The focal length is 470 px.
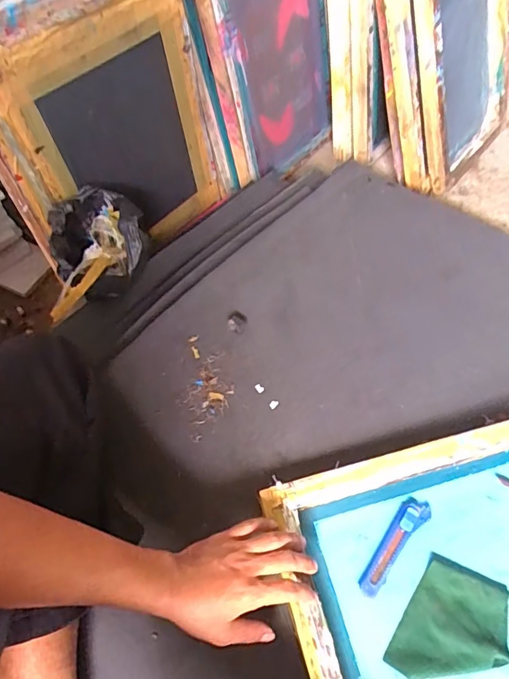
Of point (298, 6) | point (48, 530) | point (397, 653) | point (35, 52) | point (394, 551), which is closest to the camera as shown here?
point (48, 530)

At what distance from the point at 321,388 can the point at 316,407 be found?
3.3cm

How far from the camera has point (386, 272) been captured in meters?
0.80

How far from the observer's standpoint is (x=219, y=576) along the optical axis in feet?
1.54

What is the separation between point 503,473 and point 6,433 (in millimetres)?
613

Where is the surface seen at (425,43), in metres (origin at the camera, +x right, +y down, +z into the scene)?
(0.317, -0.546, 0.870)

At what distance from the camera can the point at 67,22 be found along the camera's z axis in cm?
63.5

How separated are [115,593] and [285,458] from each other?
27.0cm

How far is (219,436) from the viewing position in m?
0.65

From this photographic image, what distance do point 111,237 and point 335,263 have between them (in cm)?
38.1

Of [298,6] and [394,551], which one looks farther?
[298,6]

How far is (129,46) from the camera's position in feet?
2.35

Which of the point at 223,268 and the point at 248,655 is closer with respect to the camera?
the point at 248,655

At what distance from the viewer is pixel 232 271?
2.520 feet

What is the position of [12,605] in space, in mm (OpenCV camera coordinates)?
(-204, 224, 393)

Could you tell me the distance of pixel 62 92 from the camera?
2.224ft

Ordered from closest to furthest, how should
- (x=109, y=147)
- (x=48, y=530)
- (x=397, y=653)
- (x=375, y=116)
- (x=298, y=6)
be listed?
(x=48, y=530) < (x=397, y=653) < (x=109, y=147) < (x=298, y=6) < (x=375, y=116)

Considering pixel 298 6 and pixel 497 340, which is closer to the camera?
pixel 497 340

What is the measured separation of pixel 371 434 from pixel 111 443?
0.34m

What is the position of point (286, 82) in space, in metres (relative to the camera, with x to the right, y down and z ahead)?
(0.067, -0.535, 0.985)

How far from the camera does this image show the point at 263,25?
87.7 cm

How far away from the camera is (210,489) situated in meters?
0.60

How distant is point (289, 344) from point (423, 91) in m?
0.61
